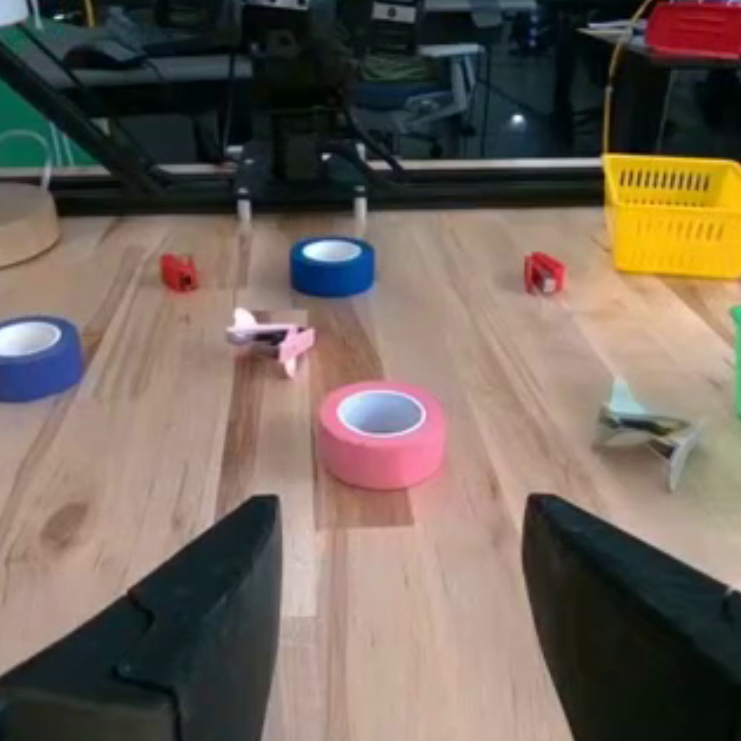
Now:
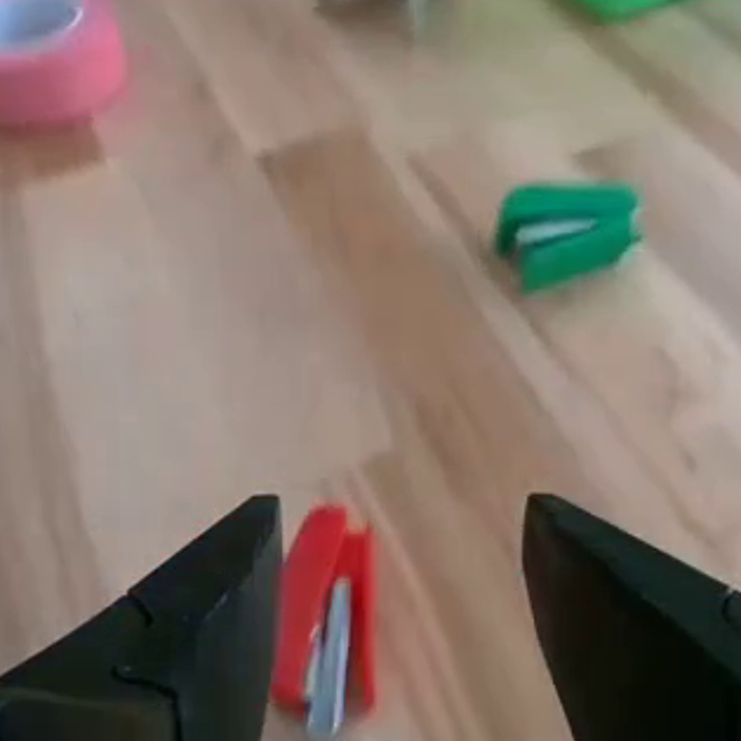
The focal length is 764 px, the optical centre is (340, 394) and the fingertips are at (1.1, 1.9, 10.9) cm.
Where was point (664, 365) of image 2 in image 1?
out of view
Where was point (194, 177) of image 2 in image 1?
[474, 554]
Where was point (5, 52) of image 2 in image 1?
[361, 432]
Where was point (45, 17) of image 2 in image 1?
[396, 419]
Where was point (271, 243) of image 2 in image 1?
[526, 622]
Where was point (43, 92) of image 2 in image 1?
[379, 466]
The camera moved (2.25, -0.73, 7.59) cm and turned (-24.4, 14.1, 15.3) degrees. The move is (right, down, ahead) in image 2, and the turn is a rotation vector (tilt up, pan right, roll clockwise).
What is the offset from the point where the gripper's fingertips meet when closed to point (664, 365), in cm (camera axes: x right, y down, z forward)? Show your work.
Same point in image 1: out of view, so can't triangulate
Depth by eye: about 19.9 cm
Right of the camera = (x - centre x) * depth / focal length = (664 - 340) * 19.9 / 764 = 8.4 cm
Down from the camera = (y - centre y) * depth / focal length = (365 - 394) * 19.9 / 764 = -0.8 cm
From the fingertips = (right, down, depth) - fingertips = (8.4, -0.8, 19.9) - (1.1, 1.9, 10.9) = (7.3, -2.7, 9.0) cm
Between the fingers? no
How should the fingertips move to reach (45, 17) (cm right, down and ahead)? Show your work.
Same point in image 1: (396, 419)
Lens distortion: small
Corrected for the turn = (396, 419) rotated by (24.4, -14.1, -15.3) degrees = (161, 87)
Shift in x = 161 - 45 = 116 px
Pixels from centre = 161 - 340 = -179 px
Depth = (focal length * move right - pixels from centre * move ahead) / shift = (764 * 2.25 - (-179) * 7.59) / 116 = (1719 - (-1358.61)) / 116 = 3077.61 / 116 = 26.5 cm
Right of the camera: about -10.4 cm
Down from the camera: about -13.3 cm
From the fingertips = (right, down, depth) - fingertips = (-10.4, -13.3, 26.5) - (1.1, 1.9, 10.9) = (-11.5, -15.2, 15.6) cm
Between the fingers? no
